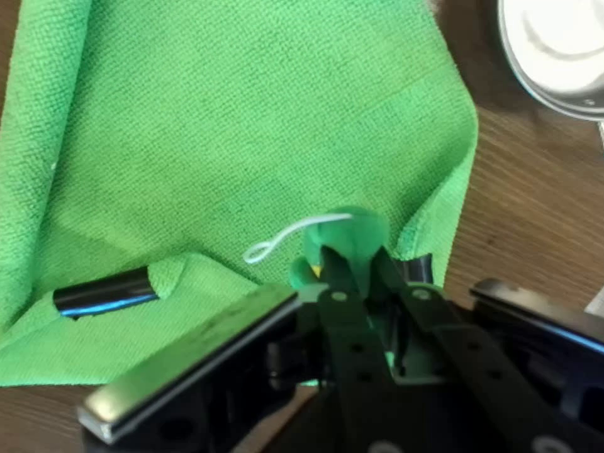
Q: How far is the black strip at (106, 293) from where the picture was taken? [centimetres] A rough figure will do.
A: Approximately 22 centimetres
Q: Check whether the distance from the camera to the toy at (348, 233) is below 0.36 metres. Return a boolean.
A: True
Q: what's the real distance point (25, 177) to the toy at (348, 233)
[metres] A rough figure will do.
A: Approximately 0.14 metres
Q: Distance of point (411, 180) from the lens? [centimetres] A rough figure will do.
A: Approximately 22 centimetres
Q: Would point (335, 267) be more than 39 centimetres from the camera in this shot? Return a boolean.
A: False
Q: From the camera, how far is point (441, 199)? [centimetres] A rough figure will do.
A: Approximately 22 centimetres
